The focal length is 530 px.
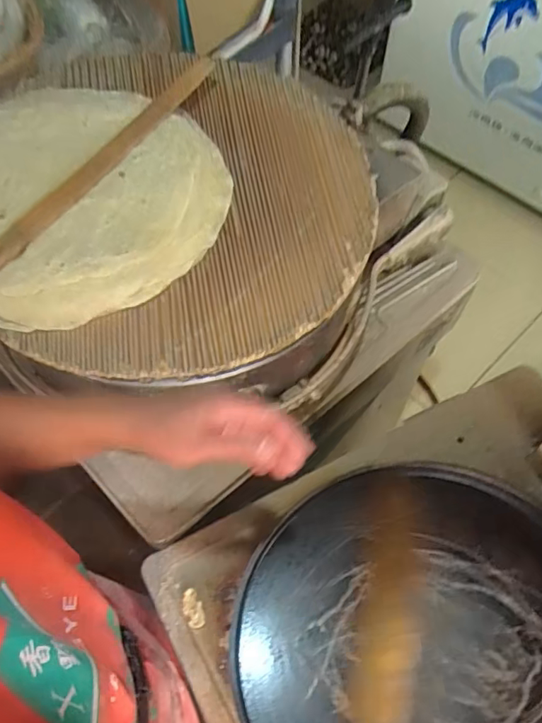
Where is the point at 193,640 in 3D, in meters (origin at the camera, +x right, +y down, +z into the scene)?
(-0.112, 0.402, 0.682)

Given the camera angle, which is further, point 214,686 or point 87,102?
point 87,102

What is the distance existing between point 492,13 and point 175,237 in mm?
1706

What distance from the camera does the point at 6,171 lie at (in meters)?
0.825

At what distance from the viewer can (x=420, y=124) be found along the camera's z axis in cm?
121.7

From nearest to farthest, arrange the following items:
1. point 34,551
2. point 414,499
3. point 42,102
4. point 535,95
point 34,551
point 414,499
point 42,102
point 535,95

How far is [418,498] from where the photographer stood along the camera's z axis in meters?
0.780

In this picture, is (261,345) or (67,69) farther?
(67,69)

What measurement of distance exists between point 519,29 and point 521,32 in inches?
0.49

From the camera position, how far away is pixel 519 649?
2.171ft

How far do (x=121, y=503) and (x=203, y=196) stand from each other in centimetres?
47.3

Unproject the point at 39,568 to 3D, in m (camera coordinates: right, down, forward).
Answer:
(-0.144, 0.130, 0.299)

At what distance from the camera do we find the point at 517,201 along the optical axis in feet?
7.457

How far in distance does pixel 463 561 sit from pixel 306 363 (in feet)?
1.190

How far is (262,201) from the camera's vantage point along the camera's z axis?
85.5 centimetres

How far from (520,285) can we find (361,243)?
162.0cm

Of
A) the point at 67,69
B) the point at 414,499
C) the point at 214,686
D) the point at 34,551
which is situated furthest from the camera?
the point at 67,69

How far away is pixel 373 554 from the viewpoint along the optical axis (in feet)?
2.401

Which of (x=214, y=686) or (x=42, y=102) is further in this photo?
(x=42, y=102)

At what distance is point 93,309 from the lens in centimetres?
70.2

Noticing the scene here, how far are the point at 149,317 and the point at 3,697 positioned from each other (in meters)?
0.554

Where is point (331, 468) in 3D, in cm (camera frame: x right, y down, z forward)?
(9.3, 17.5, 80.9)

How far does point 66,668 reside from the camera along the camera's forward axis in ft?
0.822
